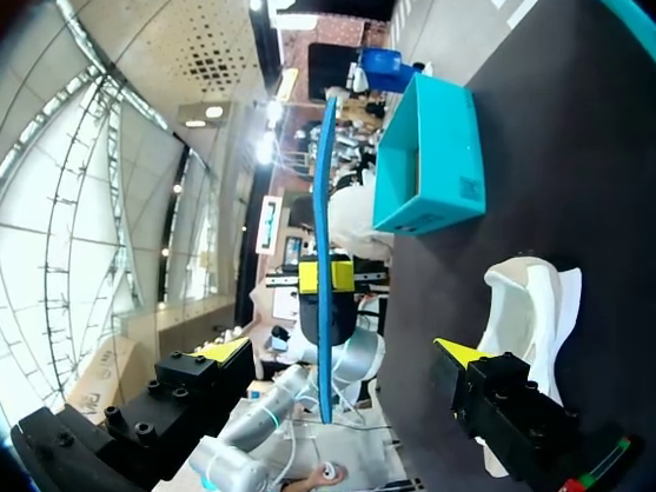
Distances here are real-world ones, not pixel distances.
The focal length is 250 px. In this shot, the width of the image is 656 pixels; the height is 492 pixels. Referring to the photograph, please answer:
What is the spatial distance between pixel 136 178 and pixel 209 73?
10.874ft

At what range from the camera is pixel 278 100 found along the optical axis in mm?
5397

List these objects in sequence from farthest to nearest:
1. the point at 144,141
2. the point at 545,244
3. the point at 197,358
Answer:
the point at 144,141
the point at 545,244
the point at 197,358

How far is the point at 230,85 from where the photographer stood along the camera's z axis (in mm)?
5227

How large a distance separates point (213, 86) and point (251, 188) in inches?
126.88

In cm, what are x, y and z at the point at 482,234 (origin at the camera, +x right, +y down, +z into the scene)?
(28.3, -2.3, 39.4)

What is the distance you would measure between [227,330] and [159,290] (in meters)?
2.704

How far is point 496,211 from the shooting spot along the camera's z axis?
0.354m

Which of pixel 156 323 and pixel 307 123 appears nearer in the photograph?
pixel 156 323

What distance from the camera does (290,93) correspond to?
17.467ft

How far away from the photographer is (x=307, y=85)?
17.580 feet

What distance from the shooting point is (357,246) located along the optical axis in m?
1.337

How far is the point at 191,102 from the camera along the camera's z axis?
5.358m

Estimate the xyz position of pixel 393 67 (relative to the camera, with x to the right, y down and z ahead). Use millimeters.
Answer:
(736, -2113, 2296)

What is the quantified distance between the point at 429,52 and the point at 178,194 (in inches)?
238.41

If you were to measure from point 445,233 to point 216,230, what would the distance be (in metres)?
7.018

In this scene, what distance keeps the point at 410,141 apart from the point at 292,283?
2.073 ft

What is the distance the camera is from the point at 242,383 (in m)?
0.091

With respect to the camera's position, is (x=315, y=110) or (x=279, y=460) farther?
(x=315, y=110)

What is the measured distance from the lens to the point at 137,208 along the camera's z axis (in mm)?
4103

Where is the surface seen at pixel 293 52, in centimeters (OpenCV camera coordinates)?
(-97.7, -506.0, 499.2)

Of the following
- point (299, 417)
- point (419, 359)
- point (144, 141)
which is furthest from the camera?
point (144, 141)

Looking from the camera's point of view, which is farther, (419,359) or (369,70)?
(369,70)
